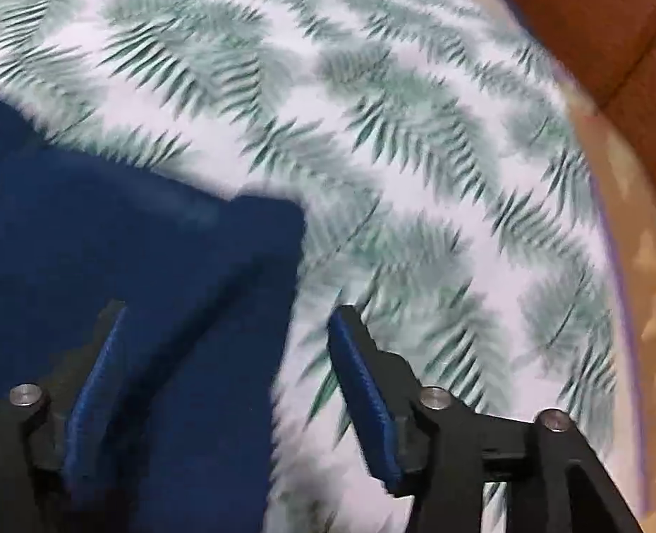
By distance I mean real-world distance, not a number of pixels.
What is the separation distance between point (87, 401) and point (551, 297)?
32.2 cm

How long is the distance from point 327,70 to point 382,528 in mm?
341

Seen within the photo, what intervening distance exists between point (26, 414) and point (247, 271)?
0.146m

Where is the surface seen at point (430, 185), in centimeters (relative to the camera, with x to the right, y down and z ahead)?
(7.9, -5.8, 31.8)

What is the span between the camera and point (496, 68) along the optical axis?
0.441 meters

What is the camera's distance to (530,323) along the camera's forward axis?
0.293 m

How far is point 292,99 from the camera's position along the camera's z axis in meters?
0.316

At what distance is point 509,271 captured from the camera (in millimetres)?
310

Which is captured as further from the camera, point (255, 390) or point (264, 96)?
point (264, 96)

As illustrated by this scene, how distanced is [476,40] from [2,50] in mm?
516

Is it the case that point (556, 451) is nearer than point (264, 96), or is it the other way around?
point (556, 451)

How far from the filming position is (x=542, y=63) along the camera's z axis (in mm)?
466

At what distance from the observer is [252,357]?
0.192 m

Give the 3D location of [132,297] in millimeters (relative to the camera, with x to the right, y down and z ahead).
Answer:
(-84, 16, 177)

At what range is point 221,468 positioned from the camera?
160 mm

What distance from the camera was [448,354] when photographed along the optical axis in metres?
0.255

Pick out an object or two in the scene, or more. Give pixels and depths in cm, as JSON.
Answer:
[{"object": "bedspread", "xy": [276, 29], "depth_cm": 35.9}]

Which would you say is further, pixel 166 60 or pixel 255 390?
pixel 166 60
